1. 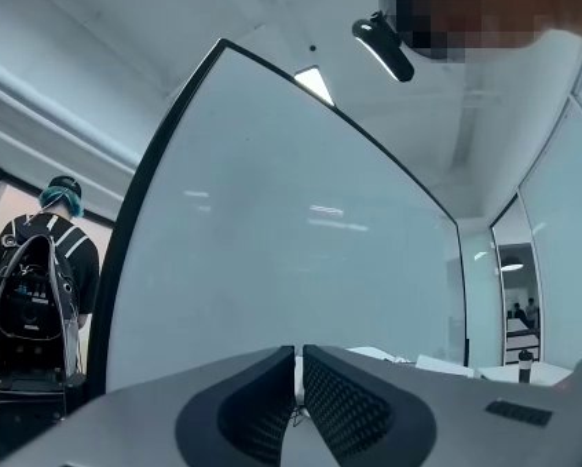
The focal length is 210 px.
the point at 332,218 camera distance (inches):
14.5
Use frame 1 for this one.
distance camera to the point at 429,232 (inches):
25.0
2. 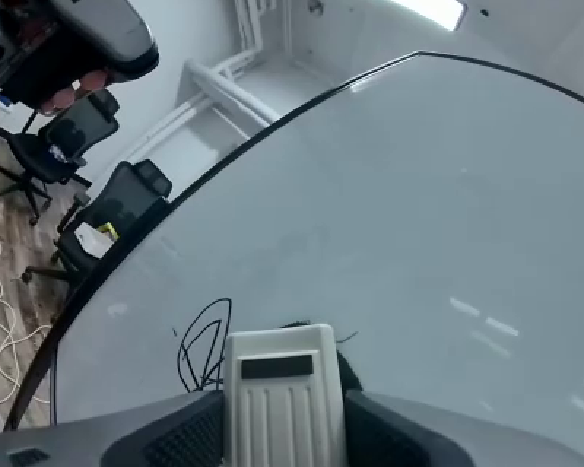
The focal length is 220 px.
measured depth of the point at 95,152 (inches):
86.4
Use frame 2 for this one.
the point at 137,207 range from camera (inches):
59.5
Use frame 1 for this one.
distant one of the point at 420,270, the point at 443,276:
point at 443,276
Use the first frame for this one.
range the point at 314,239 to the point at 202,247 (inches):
6.8
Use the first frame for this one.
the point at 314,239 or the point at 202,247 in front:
point at 202,247
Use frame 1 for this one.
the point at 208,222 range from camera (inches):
9.6
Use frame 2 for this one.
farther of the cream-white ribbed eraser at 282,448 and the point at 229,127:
point at 229,127
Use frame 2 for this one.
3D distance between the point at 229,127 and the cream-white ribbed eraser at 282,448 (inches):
117.5
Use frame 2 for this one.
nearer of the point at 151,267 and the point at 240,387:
point at 240,387
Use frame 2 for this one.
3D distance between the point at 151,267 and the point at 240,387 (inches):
8.4
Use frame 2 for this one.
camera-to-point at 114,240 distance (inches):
51.7
